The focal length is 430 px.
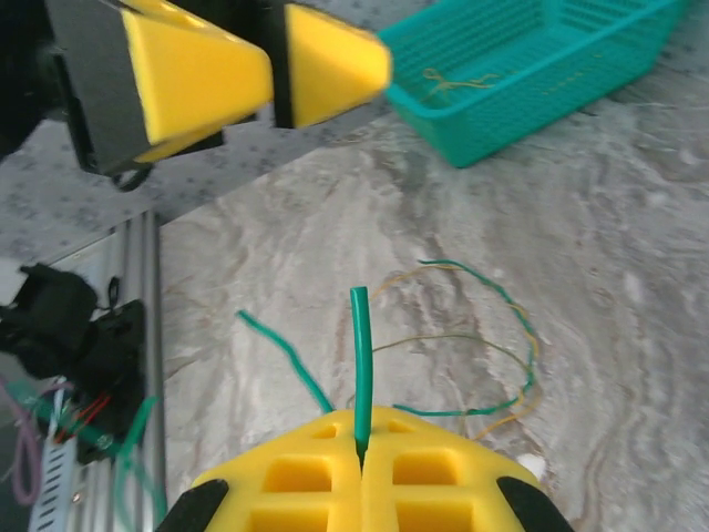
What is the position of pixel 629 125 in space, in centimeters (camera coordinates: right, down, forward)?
(31.5, -16.2, 49.2)

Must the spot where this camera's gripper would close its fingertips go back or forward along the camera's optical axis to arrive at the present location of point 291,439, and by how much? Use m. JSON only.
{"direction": "back", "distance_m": 0.017}

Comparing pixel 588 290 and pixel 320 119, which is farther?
pixel 588 290

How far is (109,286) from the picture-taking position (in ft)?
1.952

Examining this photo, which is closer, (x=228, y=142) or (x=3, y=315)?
(x=3, y=315)

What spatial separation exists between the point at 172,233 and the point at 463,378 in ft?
1.584

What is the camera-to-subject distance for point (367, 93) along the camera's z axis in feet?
0.658

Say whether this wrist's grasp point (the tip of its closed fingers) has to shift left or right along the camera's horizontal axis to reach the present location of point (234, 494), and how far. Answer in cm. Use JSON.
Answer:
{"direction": "left", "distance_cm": 1.8}

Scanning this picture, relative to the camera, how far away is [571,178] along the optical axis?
1.540ft

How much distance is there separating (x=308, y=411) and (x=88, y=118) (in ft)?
1.026

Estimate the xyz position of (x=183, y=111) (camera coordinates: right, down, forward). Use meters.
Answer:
(-0.050, -0.045, 0.125)

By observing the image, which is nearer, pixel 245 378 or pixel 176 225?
pixel 245 378

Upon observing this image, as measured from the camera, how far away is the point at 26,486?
438mm

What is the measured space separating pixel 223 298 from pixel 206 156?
284 millimetres

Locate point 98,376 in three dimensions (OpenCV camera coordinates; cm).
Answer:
(-26.8, 11.4, 44.6)

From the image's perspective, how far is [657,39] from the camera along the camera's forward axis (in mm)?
486

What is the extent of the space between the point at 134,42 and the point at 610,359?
0.368m

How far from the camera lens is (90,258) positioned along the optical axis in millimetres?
673

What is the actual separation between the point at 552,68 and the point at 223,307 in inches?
17.62

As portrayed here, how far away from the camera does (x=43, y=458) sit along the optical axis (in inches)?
17.87

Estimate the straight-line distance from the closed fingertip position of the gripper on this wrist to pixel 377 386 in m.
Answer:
0.303

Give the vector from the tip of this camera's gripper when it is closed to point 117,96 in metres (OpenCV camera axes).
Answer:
(-0.072, -0.086, 0.035)

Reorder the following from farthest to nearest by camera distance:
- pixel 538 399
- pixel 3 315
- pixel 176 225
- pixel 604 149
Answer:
pixel 176 225
pixel 604 149
pixel 3 315
pixel 538 399

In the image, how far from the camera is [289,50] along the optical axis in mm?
212

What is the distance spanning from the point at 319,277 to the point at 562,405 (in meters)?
0.275

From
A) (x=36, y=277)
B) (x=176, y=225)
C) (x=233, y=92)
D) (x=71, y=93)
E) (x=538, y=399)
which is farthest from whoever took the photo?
(x=176, y=225)

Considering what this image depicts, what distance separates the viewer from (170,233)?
0.648 m
